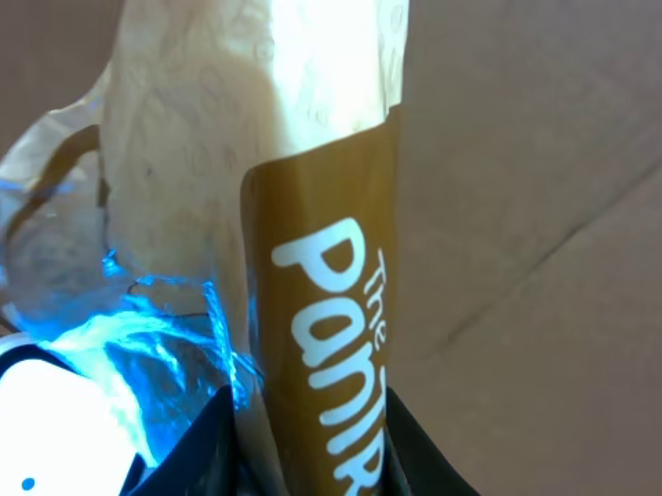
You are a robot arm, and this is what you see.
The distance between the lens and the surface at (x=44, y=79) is 218 millimeters.
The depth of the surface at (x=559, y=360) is 210 millimeters.
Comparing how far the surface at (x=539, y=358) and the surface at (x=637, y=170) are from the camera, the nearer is the surface at (x=637, y=170).
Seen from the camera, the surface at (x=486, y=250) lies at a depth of 198 millimeters.
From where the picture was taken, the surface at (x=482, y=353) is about 219 millimeters away.
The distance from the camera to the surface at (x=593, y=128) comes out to 169 millimeters.
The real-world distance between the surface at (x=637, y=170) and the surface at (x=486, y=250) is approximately 62 millimeters.
